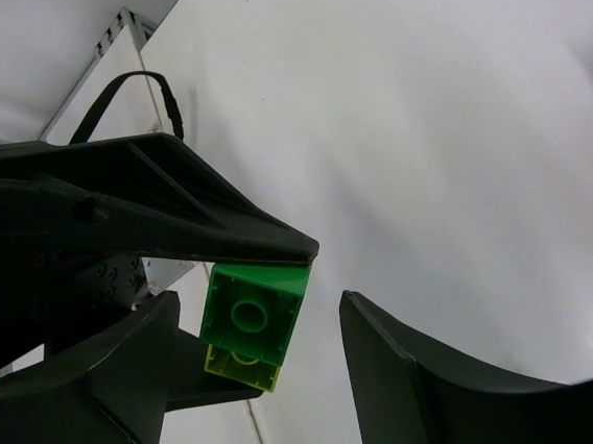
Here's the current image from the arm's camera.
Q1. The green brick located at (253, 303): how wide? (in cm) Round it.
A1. I'd say 3 centimeters.

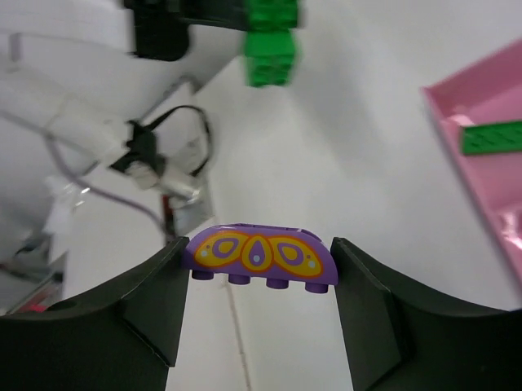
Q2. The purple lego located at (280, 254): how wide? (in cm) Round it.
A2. I'd say 2 centimeters.

